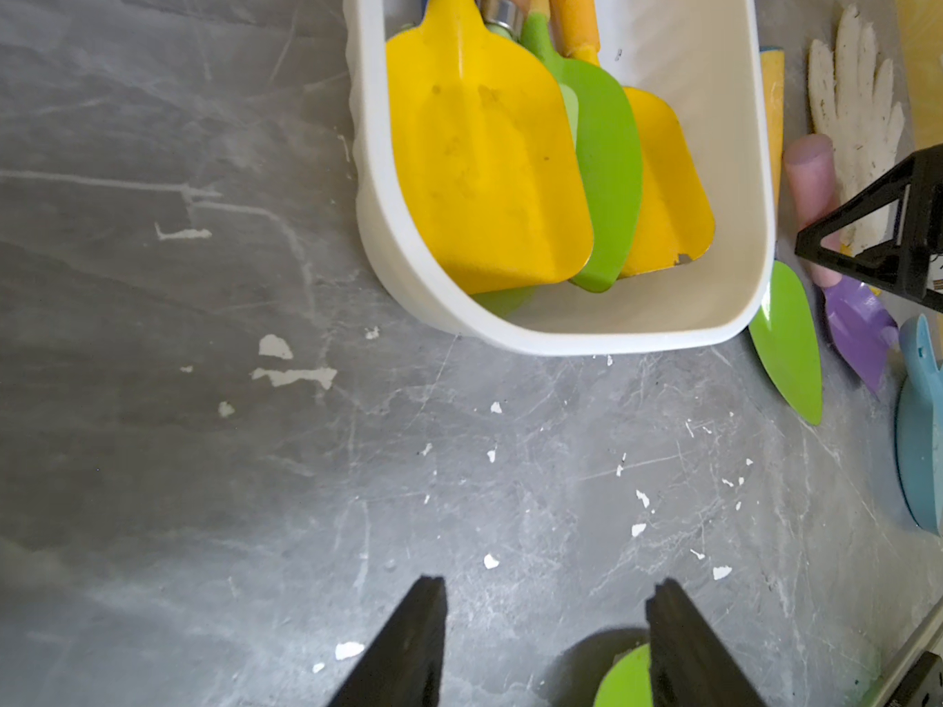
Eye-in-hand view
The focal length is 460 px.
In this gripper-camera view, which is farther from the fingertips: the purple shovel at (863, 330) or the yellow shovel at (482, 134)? The purple shovel
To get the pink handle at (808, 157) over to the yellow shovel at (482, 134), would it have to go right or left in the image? Left
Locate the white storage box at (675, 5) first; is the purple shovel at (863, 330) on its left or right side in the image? Right
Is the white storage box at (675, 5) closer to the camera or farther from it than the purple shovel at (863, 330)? Closer
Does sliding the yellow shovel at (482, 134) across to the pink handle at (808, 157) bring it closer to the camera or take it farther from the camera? Farther
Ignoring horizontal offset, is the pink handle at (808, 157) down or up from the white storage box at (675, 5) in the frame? Down
